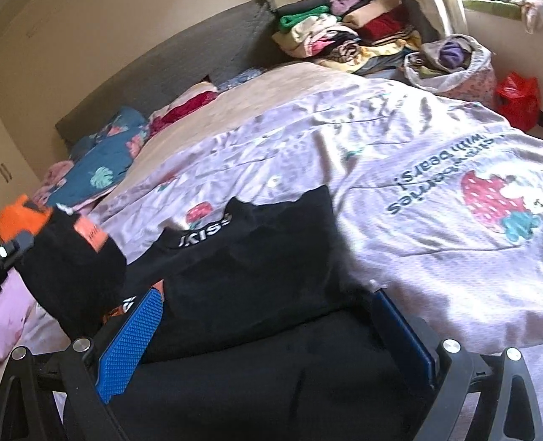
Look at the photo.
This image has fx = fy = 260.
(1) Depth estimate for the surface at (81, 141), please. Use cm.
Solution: 154.0 centimetres.
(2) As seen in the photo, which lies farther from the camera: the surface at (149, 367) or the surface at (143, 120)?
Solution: The surface at (143, 120).
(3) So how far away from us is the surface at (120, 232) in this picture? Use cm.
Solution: 52.2 centimetres.
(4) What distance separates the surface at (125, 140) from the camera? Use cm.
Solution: 113.3 centimetres.
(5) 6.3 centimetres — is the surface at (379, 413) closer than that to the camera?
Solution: Nope.
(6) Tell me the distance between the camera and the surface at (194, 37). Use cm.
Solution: 154.0 centimetres.
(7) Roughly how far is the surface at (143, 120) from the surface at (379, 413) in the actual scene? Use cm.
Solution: 183.9 centimetres.
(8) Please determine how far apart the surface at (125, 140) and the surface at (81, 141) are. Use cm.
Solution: 85.0 centimetres.
